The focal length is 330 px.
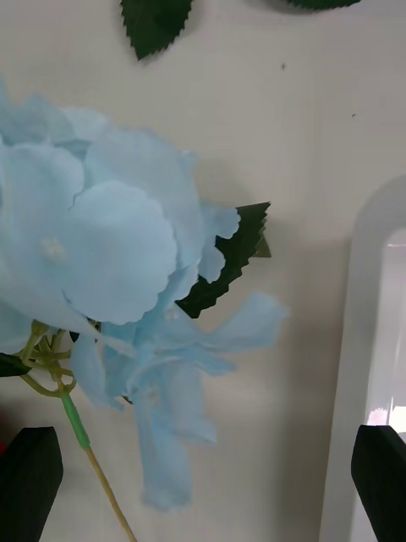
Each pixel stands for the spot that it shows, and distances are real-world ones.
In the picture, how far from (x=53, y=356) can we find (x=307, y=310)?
0.128 m

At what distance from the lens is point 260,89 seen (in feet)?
0.488

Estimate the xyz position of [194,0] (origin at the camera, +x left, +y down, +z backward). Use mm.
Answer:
(2, -115, -139)

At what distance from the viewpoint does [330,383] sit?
181 millimetres

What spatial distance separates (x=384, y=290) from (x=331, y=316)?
30 millimetres

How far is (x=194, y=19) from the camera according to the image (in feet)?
0.460

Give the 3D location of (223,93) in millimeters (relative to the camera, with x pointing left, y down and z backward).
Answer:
(-11, -80, -148)

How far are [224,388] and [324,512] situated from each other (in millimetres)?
105

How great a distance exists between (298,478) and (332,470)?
0.021 metres

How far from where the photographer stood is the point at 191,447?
0.600 feet

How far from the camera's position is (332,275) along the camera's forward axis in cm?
16.9

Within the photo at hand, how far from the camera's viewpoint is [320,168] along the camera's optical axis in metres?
0.158

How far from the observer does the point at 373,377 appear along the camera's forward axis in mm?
179

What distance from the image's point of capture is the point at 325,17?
144 mm

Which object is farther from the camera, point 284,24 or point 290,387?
point 290,387

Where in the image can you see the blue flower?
[110,246]
